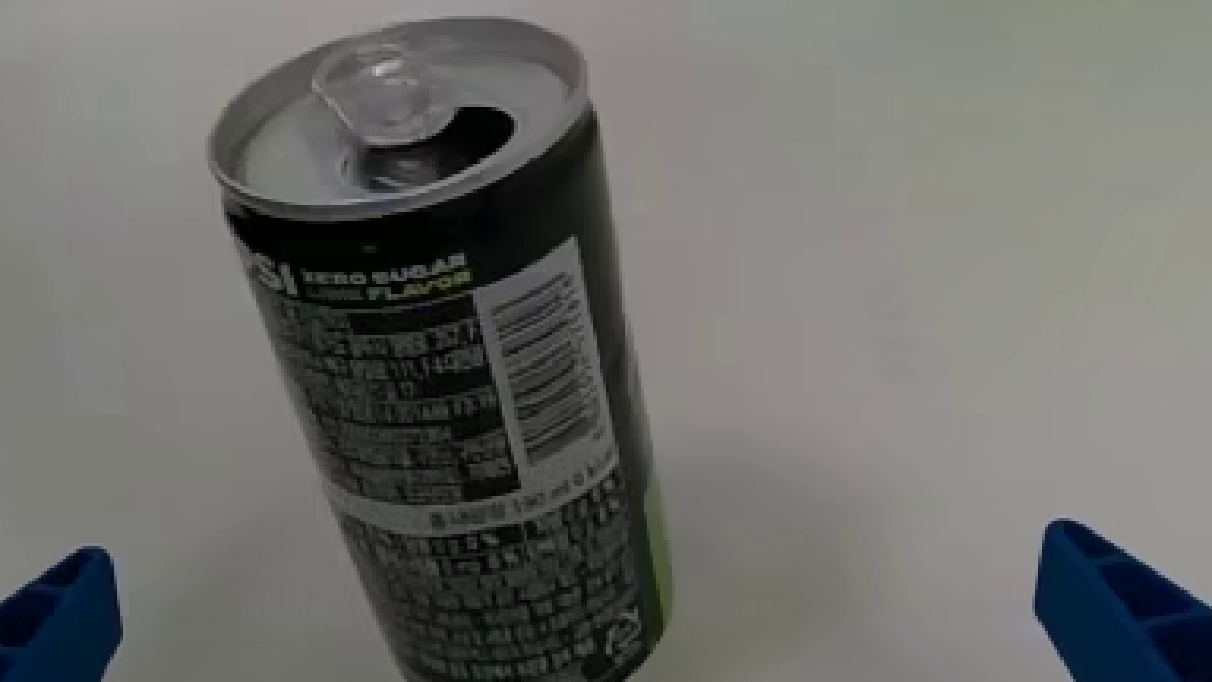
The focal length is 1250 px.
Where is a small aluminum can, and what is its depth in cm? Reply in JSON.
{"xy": [433, 263], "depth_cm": 15.2}
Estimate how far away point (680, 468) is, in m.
0.25
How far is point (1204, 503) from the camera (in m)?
0.22
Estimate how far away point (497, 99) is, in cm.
17.1
